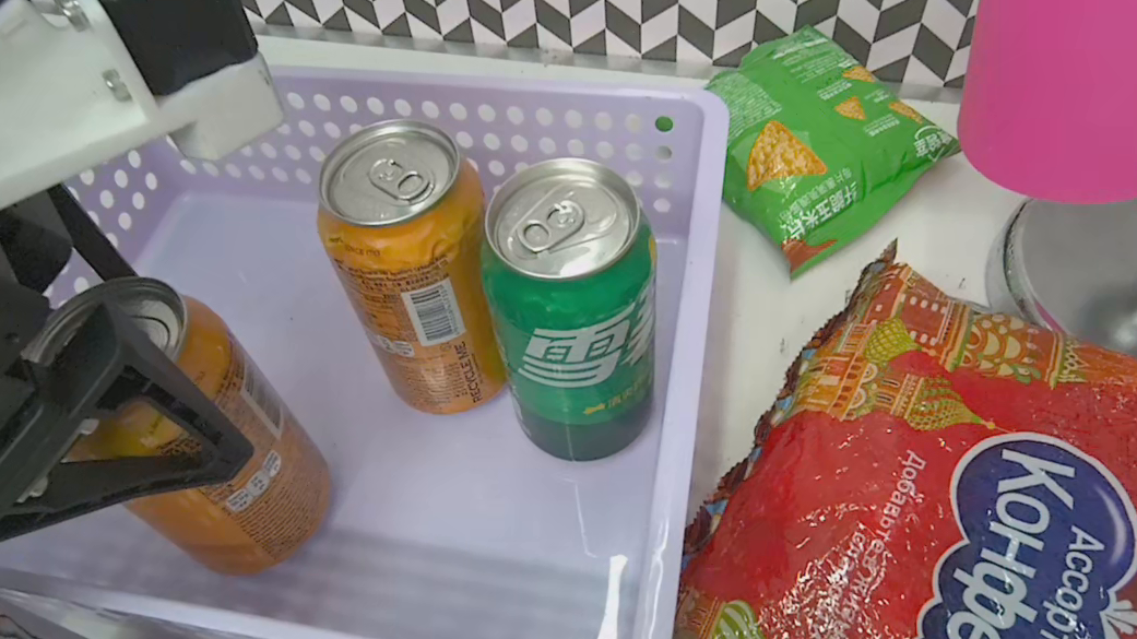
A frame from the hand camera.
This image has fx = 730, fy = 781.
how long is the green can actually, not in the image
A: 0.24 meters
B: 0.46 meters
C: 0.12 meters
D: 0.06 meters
C
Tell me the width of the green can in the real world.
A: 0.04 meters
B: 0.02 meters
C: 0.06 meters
C
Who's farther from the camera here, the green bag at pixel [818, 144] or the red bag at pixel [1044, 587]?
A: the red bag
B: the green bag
B
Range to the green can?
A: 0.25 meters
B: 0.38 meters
A
